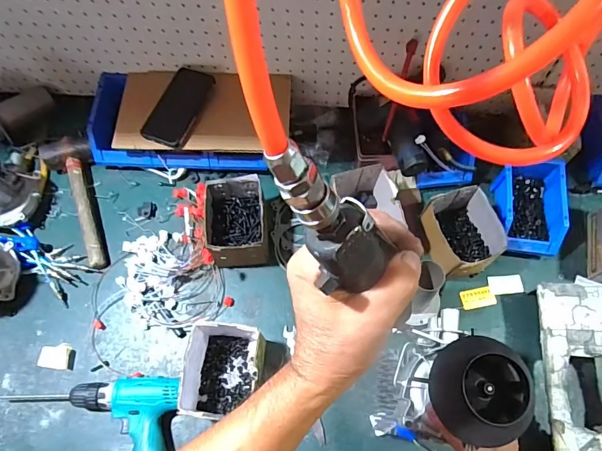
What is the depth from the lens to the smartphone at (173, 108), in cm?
76.2
